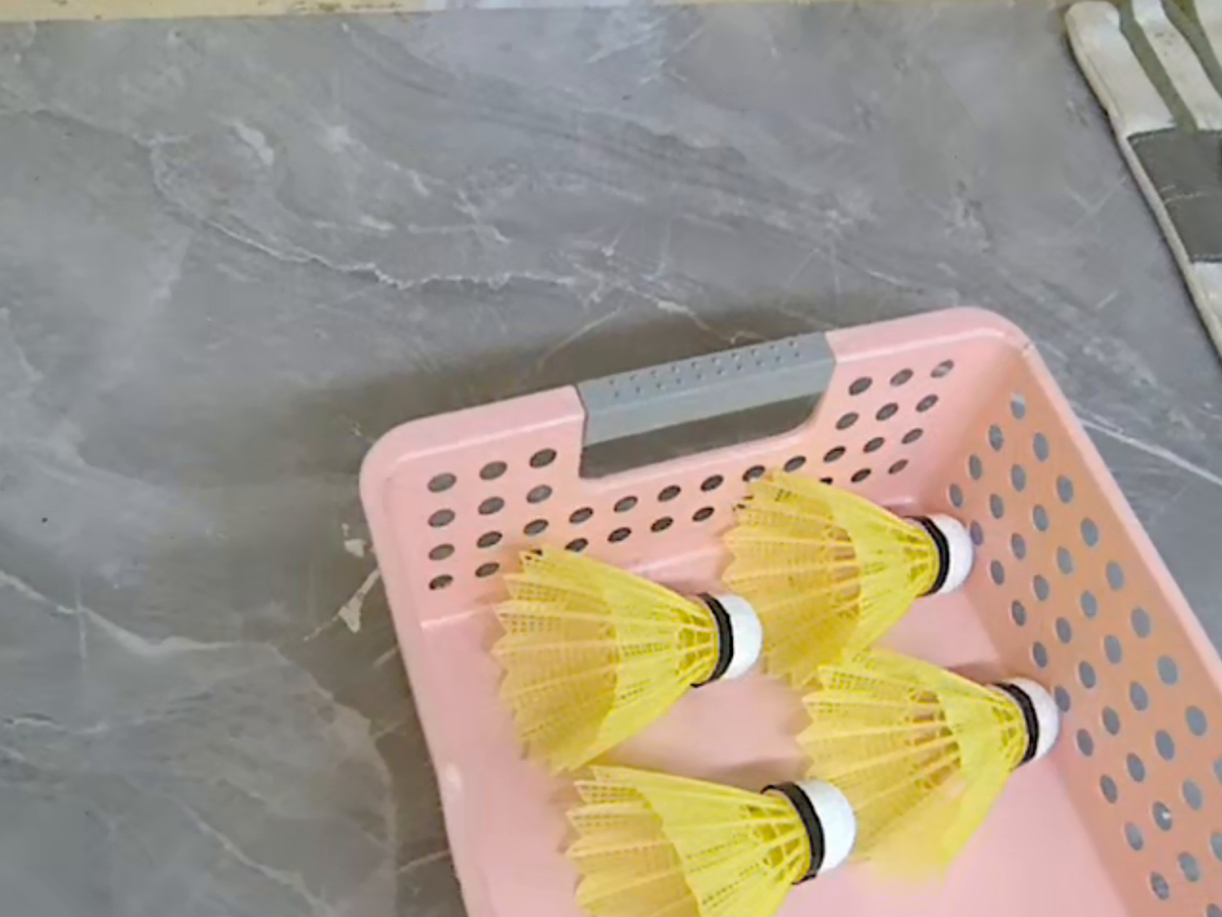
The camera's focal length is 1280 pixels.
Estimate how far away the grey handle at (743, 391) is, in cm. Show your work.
Physical size ≈ 7.7 cm
Endpoints: (585, 431), (833, 370)
Apparent size = √((833 − 585)² + (431 − 370)²) = 255 px
Distance = focal length × physical size ÷ apparent size = 1280 × 7.7 ÷ 255 = 38.7 cm
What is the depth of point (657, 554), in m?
0.425
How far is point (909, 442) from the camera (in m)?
0.431
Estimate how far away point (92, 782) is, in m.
0.366
